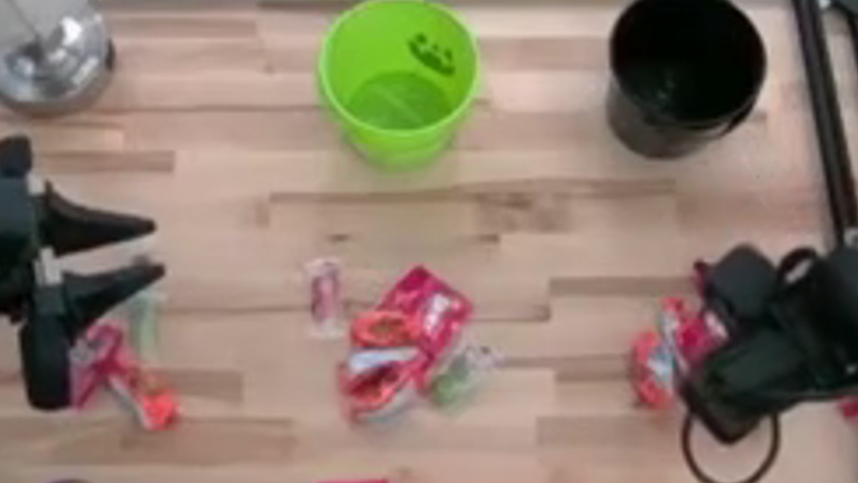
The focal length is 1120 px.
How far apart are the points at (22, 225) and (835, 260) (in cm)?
51.9
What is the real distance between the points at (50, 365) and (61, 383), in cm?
1.6
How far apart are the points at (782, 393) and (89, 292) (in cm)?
47.4
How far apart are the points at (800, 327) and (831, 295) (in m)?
0.043
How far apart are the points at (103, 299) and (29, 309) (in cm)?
4.9
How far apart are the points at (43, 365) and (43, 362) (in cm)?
0.2
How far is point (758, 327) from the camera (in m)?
0.789
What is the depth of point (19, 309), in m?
0.722
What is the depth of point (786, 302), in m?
0.773
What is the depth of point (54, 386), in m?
0.681
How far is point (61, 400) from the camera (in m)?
0.699
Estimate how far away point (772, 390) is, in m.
0.764
